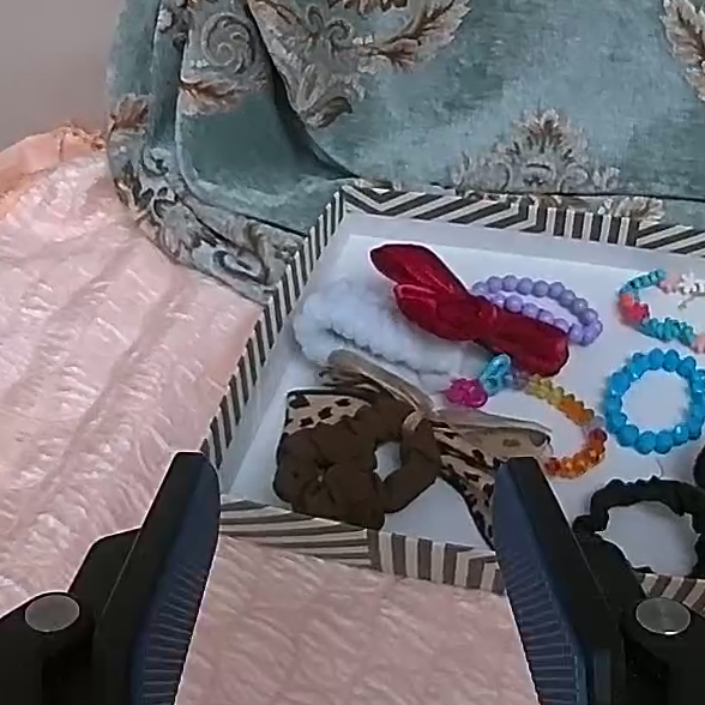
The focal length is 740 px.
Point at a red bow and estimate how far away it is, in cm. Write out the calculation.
Location: (431, 299)
Endpoints: (370, 254), (557, 371)
Apparent size = √((557 - 370)² + (371 - 254)²) = 221 px
True size ≈ 11.1 cm
Distance from the camera = focal length · true size / apparent size = 740 · 11.1 / 221 = 37.2 cm
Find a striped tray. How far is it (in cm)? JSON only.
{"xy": [457, 223], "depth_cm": 44.2}
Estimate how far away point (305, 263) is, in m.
0.410
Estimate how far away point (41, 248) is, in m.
0.477
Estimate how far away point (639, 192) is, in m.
0.441
